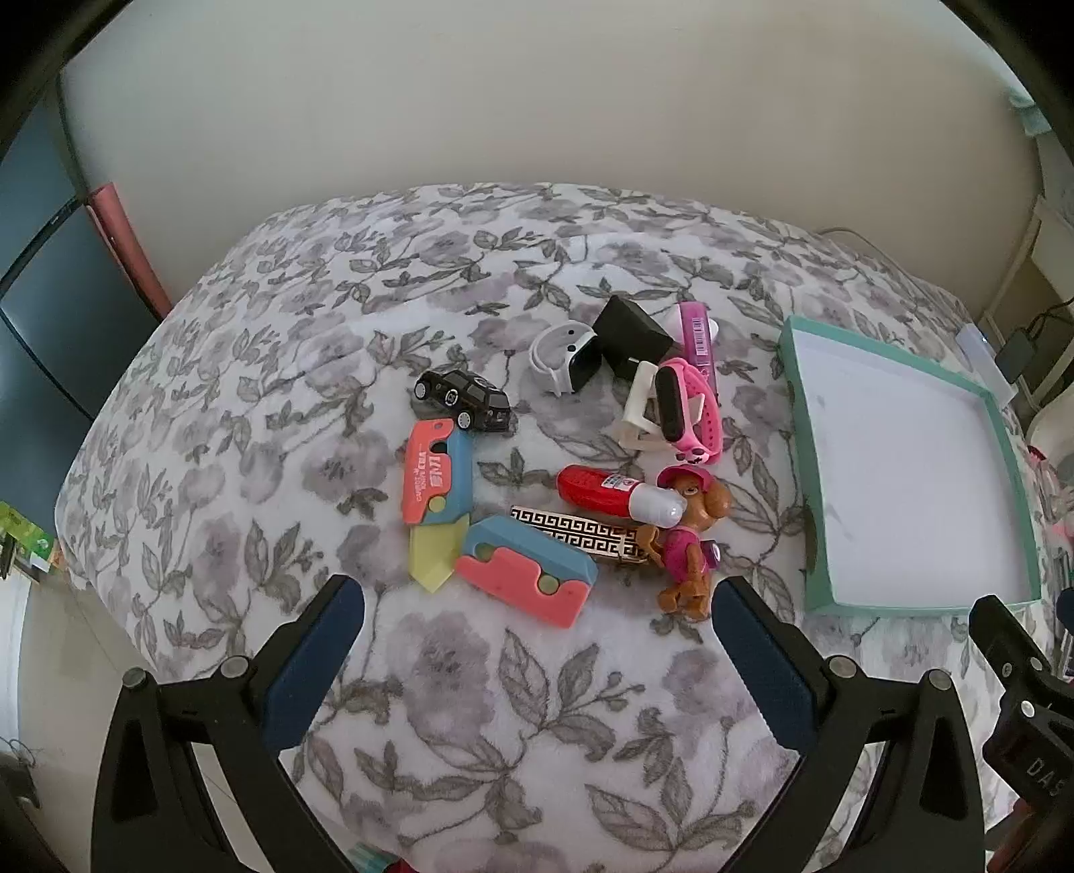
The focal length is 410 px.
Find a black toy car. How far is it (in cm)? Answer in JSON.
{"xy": [462, 398], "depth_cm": 26.0}
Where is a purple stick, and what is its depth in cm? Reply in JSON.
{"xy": [699, 343], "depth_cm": 26.2}
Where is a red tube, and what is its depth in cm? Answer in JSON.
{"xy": [615, 495], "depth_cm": 21.1}
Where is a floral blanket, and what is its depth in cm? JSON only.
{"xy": [470, 706], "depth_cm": 19.2}
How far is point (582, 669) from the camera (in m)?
0.20
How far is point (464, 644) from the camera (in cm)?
21.0
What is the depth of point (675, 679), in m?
0.19
